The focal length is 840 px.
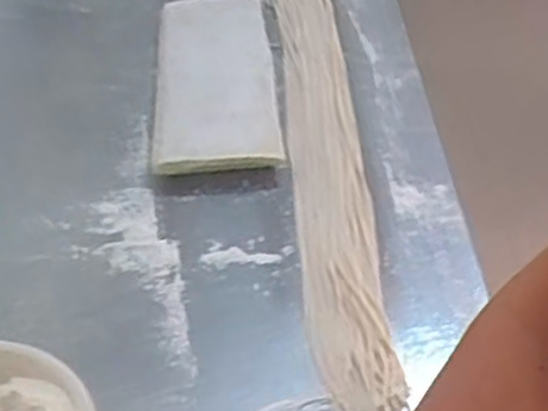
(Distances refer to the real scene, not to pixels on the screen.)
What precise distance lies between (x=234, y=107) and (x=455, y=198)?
270 millimetres

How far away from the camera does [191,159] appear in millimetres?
900

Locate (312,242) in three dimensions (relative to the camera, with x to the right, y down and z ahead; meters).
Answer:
(0.038, 0.036, 0.822)

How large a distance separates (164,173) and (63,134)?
0.28 metres

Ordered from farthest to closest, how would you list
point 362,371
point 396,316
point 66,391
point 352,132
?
1. point 352,132
2. point 396,316
3. point 362,371
4. point 66,391

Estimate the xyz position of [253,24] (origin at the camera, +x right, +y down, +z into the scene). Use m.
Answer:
(-0.024, -0.229, 1.114)

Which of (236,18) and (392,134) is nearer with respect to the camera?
(392,134)

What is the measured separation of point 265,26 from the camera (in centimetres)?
111.7

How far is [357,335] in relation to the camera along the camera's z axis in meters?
0.74

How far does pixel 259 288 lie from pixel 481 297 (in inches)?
8.40

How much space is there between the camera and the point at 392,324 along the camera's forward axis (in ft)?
2.48

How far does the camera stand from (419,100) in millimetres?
1027

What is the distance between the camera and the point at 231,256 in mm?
823

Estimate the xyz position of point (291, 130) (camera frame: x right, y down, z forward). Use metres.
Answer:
(0.020, -0.081, 0.935)

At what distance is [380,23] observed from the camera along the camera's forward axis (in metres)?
1.18

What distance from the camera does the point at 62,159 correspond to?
112.6 centimetres

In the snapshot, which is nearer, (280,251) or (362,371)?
(362,371)

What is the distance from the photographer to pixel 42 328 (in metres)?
0.75

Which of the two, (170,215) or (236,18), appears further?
(236,18)

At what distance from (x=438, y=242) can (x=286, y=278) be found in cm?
15.9

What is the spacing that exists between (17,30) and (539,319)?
0.91 metres

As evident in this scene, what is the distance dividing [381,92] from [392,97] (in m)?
0.02

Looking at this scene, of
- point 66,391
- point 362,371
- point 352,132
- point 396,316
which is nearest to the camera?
point 66,391
